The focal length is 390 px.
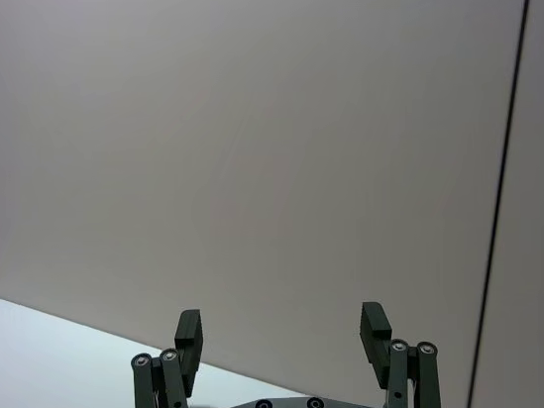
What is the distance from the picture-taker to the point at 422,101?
37.4cm

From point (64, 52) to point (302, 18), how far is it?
13.64 inches

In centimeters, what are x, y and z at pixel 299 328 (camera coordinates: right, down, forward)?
(3.3, 14.9, 46.7)

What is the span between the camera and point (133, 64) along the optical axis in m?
0.499

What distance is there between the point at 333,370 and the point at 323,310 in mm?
75

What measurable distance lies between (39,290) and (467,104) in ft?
2.207

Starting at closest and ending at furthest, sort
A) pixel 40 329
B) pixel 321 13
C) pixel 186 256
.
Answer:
1. pixel 321 13
2. pixel 186 256
3. pixel 40 329

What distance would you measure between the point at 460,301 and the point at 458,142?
15.9 cm

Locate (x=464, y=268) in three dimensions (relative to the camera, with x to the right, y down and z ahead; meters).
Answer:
(0.189, 0.064, 0.383)

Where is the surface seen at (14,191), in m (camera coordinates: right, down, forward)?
(-0.416, -0.020, 0.624)

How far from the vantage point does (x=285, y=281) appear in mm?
465

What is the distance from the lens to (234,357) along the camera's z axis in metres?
0.510

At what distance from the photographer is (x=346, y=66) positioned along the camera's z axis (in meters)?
0.398

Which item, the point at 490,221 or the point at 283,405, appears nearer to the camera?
the point at 283,405

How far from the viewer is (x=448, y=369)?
0.405 meters

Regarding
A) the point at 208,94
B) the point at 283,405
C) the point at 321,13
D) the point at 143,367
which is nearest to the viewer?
the point at 283,405

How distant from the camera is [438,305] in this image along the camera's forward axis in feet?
1.308

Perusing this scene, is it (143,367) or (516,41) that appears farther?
(516,41)

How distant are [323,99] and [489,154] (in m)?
0.170

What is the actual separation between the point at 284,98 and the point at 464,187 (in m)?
0.205

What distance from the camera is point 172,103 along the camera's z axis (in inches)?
19.12

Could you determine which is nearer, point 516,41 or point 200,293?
point 516,41

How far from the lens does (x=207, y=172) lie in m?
0.483
